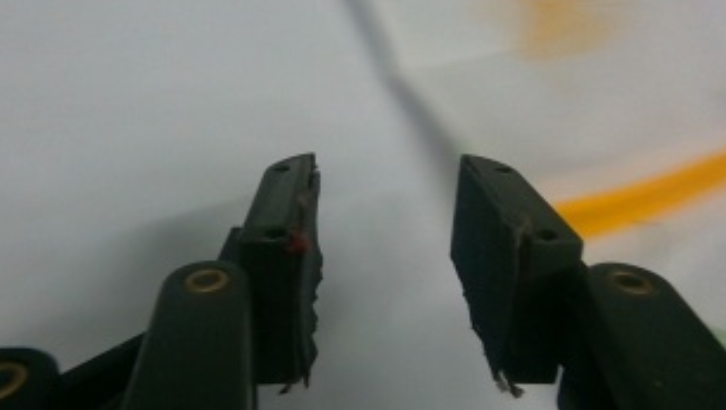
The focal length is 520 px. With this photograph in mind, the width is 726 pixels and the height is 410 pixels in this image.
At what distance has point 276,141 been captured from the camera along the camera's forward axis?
0.152 m

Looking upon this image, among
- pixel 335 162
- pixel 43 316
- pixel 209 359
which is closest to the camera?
pixel 209 359

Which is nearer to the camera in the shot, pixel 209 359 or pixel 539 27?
pixel 209 359

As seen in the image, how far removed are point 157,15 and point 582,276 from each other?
147mm

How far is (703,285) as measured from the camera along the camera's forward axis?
0.173m

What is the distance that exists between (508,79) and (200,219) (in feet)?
0.407

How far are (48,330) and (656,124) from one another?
0.708 feet

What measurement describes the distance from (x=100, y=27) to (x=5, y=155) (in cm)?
5.0

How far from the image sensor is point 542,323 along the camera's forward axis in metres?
0.078

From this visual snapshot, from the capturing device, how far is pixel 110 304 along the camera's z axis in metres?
0.118

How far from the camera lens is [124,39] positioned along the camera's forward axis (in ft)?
0.496

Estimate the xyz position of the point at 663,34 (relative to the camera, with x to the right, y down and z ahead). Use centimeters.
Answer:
(13.6, -7.8, 23.5)

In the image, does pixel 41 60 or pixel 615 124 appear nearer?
pixel 41 60

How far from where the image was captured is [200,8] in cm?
16.5

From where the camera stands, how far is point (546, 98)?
0.194 m

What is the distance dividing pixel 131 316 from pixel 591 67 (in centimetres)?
19.0

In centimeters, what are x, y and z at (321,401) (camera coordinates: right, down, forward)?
(-1.0, 4.6, 12.2)

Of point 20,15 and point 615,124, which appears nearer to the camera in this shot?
point 20,15

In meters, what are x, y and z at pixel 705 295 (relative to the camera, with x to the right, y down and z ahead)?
(0.110, 0.029, 0.172)

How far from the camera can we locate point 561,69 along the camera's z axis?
0.203m

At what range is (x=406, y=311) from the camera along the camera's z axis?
0.459 ft

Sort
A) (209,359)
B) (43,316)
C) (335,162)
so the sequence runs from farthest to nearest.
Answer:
(335,162) → (43,316) → (209,359)

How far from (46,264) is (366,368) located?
0.081 metres
